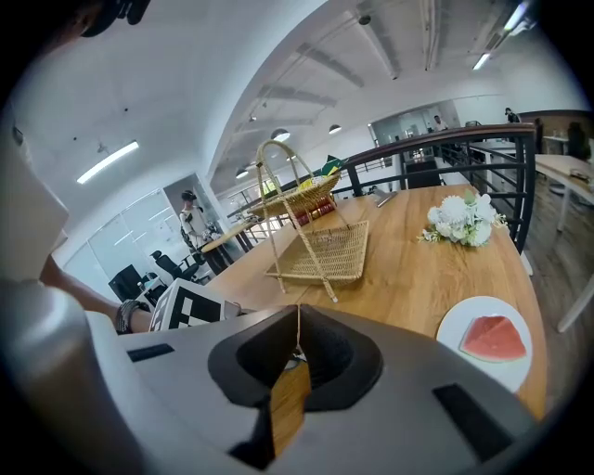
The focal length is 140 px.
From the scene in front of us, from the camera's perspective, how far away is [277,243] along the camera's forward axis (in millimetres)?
700

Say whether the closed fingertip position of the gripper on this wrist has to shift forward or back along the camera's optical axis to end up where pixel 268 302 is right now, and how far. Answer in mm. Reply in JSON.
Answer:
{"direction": "forward", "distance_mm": 237}

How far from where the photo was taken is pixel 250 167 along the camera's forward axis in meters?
5.217

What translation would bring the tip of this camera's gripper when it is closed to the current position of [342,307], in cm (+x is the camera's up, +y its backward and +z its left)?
(-8.3, -14.2, -9.3)

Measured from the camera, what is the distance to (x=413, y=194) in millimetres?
524

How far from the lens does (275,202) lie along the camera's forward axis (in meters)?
0.263

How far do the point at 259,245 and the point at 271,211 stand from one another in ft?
1.791

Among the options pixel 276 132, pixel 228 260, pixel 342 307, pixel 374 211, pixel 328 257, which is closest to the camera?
pixel 342 307

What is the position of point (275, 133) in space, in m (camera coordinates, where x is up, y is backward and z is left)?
(2.469, -2.864, 0.546)

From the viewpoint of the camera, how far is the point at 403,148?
2.204ft

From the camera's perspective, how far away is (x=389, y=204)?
21.31 inches

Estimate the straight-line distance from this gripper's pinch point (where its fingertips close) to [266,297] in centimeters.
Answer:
29.6

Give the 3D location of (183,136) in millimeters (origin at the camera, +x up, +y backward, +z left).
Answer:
(2375, -2333, 2712)

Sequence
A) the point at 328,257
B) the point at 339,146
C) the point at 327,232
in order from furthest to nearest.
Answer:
the point at 339,146
the point at 327,232
the point at 328,257

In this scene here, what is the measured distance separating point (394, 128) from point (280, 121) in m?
3.982

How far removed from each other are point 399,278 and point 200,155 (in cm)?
397.1

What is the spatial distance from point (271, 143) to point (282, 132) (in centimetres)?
342.0

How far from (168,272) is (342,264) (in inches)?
129.05

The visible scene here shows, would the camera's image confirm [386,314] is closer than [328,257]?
Yes

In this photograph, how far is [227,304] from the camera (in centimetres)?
14.9

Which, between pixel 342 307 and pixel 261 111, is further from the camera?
pixel 261 111

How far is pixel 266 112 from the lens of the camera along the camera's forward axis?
3.105m

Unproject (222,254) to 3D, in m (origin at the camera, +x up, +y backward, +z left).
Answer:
(-0.260, -1.943, 1.133)

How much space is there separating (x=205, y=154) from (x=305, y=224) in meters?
3.127

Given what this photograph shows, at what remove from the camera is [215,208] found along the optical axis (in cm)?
318.7

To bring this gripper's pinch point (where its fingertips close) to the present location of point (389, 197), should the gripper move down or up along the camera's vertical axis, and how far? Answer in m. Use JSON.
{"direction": "up", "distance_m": 0.245}
